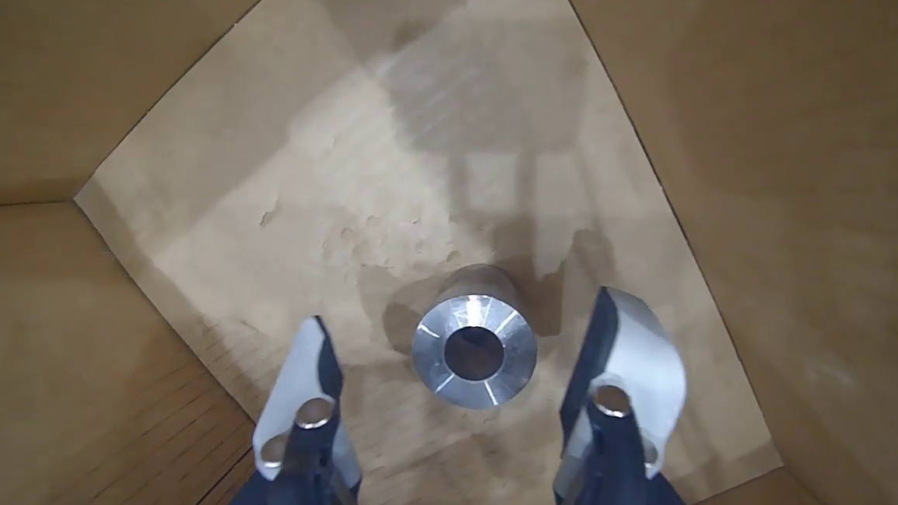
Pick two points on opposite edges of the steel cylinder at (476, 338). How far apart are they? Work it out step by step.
Physical size: about 4.0 cm
Edges: (432, 307), (531, 377)
Size in pixels = sqrt((531 - 432)^2 + (377 - 307)^2) = 121 px
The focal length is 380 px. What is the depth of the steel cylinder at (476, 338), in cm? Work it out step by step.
Distance from the camera = focal length * physical size / size in pixels = 380 * 4.0 / 121 = 12.6 cm
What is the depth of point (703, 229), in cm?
13.0
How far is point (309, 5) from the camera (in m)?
0.131
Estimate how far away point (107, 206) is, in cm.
16.2
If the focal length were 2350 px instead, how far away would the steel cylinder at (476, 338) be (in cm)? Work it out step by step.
Distance from the camera = focal length * physical size / size in pixels = 2350 * 4.0 / 121 = 77.7 cm
